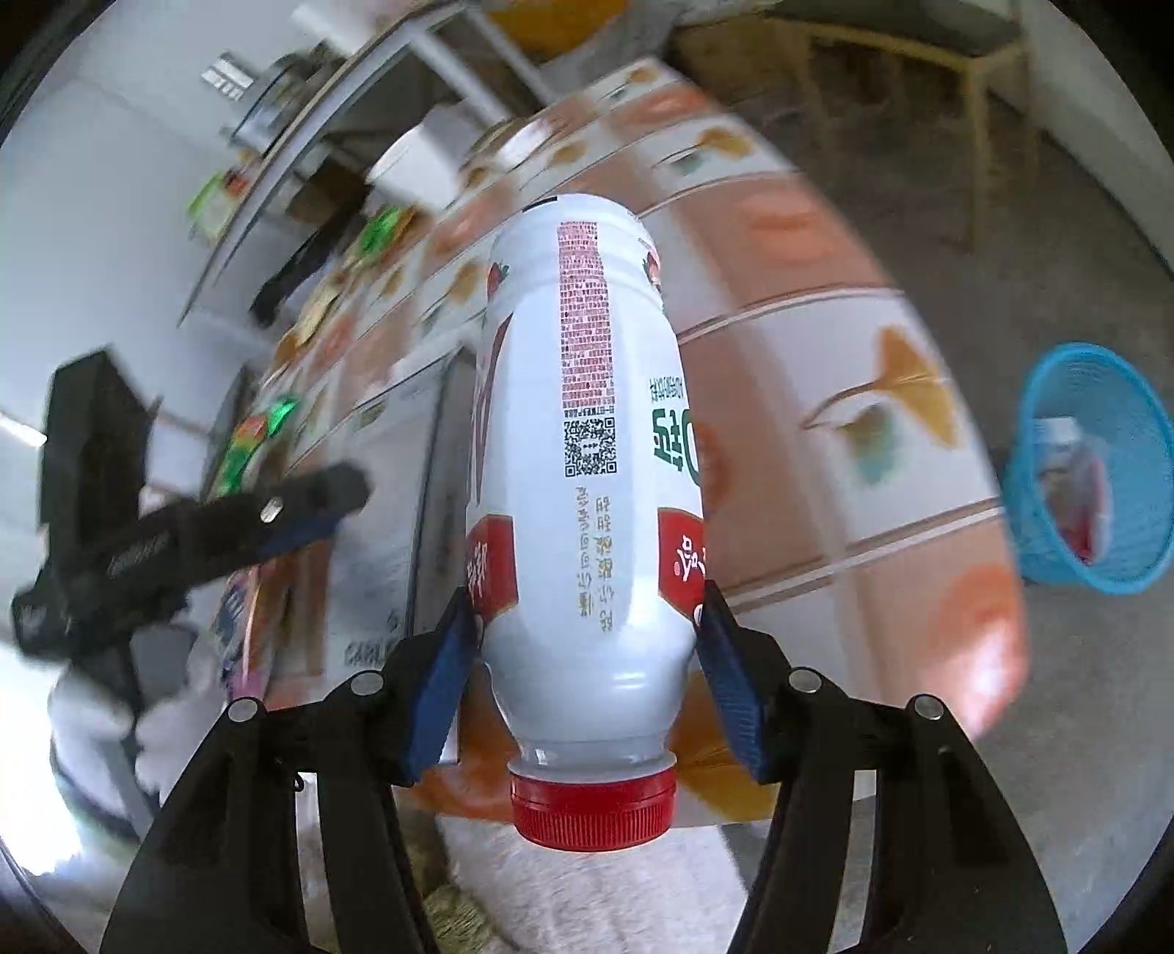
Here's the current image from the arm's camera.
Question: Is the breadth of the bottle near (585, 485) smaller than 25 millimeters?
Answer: no

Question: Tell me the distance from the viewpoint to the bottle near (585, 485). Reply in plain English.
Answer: From the viewpoint of this photo, the bottle near (585, 485) is 9.8 centimeters away.

